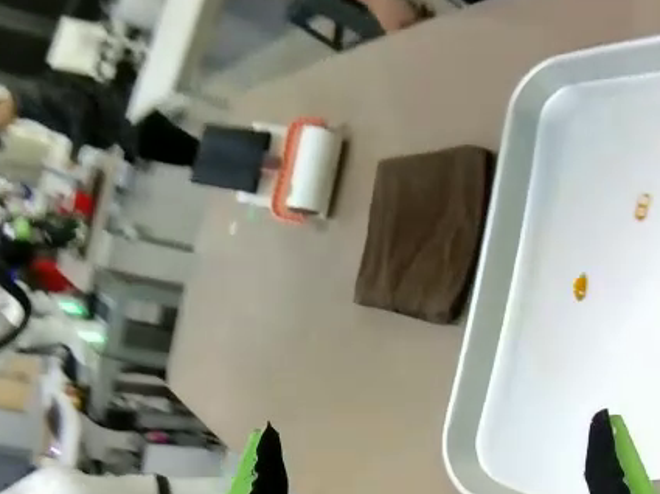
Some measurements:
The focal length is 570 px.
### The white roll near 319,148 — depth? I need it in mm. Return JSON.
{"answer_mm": 666}

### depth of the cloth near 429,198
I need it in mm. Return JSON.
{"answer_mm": 528}

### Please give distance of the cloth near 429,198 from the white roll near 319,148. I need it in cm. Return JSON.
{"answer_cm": 19}

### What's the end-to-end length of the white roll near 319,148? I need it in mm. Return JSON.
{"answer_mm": 103}

